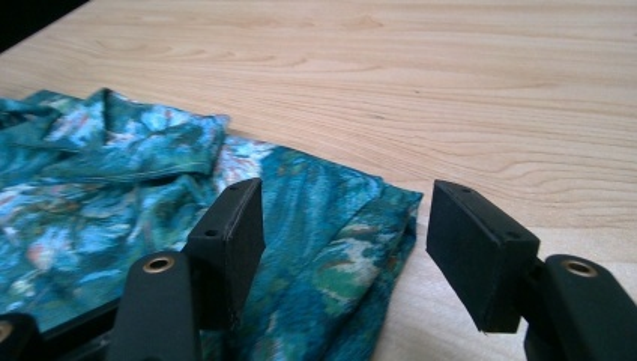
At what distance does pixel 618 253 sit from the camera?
132 millimetres

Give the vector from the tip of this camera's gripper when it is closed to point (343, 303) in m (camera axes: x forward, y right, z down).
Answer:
(0.007, 0.000, 0.038)

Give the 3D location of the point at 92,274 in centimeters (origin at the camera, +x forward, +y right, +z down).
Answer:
(16.5, -11.5, 4.8)

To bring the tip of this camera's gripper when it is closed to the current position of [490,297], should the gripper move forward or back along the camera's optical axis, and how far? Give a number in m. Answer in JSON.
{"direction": "back", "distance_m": 0.040}

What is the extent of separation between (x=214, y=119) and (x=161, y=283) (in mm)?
178

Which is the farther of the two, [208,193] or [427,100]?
[427,100]

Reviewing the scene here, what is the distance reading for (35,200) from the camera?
19.8cm

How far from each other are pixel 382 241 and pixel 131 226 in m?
0.141

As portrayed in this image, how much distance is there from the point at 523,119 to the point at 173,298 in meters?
0.201

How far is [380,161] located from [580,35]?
17.3 cm

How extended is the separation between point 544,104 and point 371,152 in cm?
10.5

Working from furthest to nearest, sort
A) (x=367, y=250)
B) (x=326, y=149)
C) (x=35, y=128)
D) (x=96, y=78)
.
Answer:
(x=96, y=78) → (x=35, y=128) → (x=326, y=149) → (x=367, y=250)

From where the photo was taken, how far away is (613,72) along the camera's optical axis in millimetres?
195

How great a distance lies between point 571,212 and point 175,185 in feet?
0.650

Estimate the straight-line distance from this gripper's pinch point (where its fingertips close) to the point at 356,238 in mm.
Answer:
23

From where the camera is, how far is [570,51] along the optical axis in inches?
8.45

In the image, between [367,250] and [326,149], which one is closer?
[367,250]

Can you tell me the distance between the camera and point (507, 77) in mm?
211

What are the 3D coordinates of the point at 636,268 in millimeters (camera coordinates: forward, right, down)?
(127, 124, 34)

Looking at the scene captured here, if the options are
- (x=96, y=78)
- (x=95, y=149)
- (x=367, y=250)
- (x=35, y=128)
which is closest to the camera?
(x=367, y=250)

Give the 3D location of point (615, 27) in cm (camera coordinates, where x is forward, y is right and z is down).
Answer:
(22.0, 20.1, -10.3)

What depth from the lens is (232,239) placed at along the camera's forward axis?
73mm

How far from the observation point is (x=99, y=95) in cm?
26.1

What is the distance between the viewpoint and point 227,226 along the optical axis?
0.074 meters

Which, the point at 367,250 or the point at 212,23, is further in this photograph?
the point at 212,23

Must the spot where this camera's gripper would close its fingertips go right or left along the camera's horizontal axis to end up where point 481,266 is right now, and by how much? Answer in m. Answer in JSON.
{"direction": "right", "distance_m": 0.029}

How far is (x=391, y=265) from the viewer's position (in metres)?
0.137
